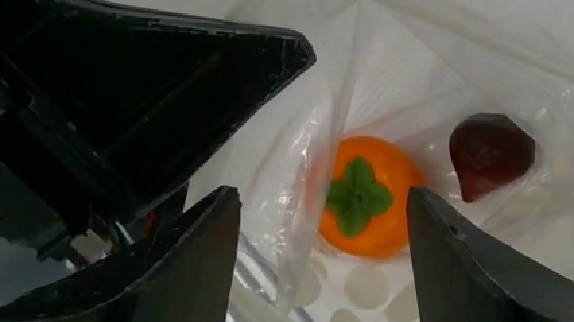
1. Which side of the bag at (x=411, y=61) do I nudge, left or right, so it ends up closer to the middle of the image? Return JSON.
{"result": "right"}
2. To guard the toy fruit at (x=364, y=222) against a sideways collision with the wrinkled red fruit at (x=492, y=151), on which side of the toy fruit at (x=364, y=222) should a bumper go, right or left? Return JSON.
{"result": "right"}
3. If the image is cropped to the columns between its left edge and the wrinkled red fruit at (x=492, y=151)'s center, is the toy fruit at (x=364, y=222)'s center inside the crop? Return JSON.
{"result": "yes"}
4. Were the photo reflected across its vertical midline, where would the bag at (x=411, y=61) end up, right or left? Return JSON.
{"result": "left"}
